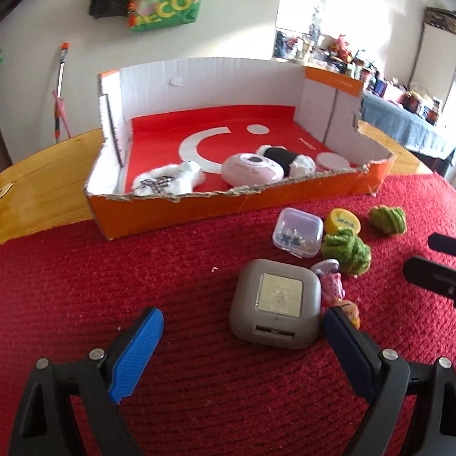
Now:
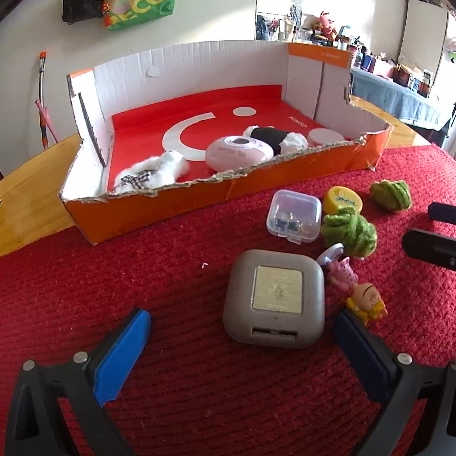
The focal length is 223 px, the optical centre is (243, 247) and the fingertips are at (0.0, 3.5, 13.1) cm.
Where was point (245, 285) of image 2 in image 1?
[252, 289]
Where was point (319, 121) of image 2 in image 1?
[327, 145]
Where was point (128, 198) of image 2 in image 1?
[152, 200]
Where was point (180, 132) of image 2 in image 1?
[197, 143]
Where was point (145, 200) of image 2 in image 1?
[167, 205]
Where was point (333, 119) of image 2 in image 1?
[341, 144]
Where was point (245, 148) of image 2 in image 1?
[258, 167]
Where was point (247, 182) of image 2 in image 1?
[259, 198]
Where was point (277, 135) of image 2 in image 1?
[288, 156]
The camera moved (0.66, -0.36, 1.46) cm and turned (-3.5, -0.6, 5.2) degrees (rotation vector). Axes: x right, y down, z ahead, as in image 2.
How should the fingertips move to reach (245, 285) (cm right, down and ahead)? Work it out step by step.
Same point in image 1: (252, 289)
Lens distortion: small
Corrected for the turn = (252, 289) rotated by (3.5, 0.6, -5.2) degrees = (257, 274)
Shift in x = 257 - 245 = 12 px
Pixels from centre = 257 - 243 = 14 px
Depth = (focal length * move right - pixels from centre * move ahead) / shift = (223 * 0.66 - 14 * 1.46) / 12 = (147.18 - 20.44) / 12 = 126.74 / 12 = 10.6 cm
Right of the camera = (x - centre x) * depth / focal length = (245 - 243) * 10.6 / 223 = 0.1 cm
Down from the camera = (y - centre y) * depth / focal length = (285 - 247) * 10.6 / 223 = 1.8 cm
Offset = (right, down, depth) - fingertips = (0.1, 1.8, 10.6) - (0.0, 3.5, 13.1) = (0.1, -1.7, -2.5) cm
Between the fingers? no
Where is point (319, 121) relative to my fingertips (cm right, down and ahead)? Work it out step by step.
Same point in image 1: (327, 145)
Lens distortion: too large to triangulate
Depth by eye ~ 24.5 cm
Right of the camera ~ 9.9 cm
Down from the camera ~ -16.5 cm
Offset = (right, down, depth) - fingertips = (9.9, -16.5, 24.5) - (0.0, 3.5, 13.1) = (9.9, -20.0, 11.4) cm
Between the fingers? no
